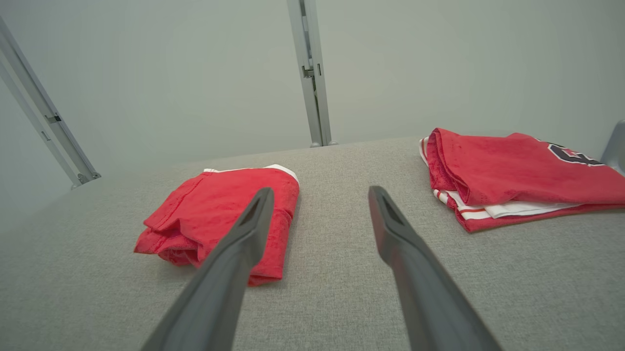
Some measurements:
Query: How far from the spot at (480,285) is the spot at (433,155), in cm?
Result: About 18.8 cm, straight-line.
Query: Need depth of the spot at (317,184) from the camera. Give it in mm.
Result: It's roughly 370 mm from the lens.
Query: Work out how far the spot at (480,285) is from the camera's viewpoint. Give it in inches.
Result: That's 8.1 in.
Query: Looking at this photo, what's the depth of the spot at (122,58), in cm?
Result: About 78.4 cm.
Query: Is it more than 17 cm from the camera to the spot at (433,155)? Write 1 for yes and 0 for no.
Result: 1
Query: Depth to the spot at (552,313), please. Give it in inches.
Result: About 7.0 in from the camera.
